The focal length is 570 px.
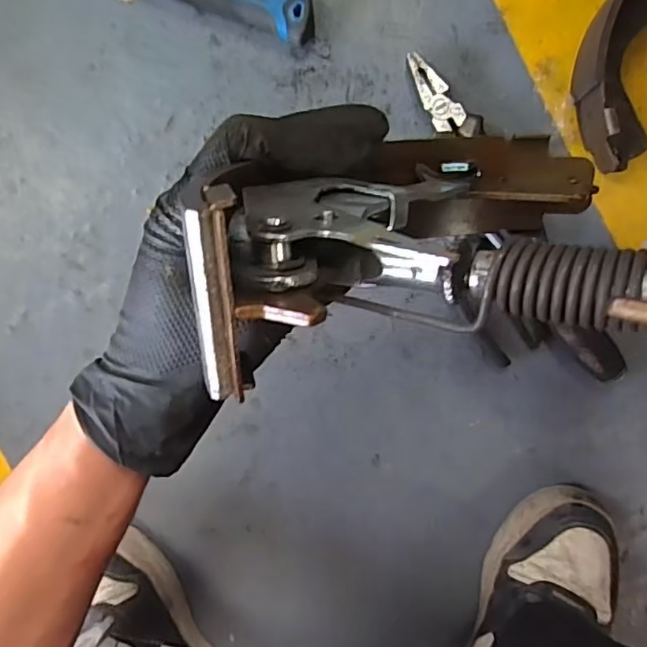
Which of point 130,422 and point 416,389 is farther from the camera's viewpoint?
point 416,389

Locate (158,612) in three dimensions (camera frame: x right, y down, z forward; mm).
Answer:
(-131, 234, 484)

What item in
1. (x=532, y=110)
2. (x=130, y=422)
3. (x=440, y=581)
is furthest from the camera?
(x=440, y=581)

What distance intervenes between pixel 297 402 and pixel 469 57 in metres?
0.33

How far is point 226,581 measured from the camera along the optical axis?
0.53 meters

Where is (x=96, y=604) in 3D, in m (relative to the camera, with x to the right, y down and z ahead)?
(-0.172, 0.217, 0.467)

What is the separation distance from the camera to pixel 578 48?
45.1 cm

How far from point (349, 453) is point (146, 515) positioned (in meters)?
0.19

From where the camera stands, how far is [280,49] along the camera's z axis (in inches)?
18.71

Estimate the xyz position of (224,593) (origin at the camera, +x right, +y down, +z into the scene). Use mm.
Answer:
(-85, 241, 528)

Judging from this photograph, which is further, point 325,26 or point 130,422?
point 325,26

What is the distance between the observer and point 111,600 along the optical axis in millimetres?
469

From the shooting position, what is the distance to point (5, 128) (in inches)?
20.03

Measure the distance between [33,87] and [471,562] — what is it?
1.821ft

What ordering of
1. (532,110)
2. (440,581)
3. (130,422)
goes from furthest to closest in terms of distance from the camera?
(440,581)
(532,110)
(130,422)

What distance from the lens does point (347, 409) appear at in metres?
0.50

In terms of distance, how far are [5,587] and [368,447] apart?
0.30 metres

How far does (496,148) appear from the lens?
30.1 centimetres

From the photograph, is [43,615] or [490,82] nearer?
[43,615]

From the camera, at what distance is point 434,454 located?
49.3 centimetres

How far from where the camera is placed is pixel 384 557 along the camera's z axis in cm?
50.4

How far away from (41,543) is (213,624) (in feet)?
1.07

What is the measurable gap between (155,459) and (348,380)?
0.26 meters
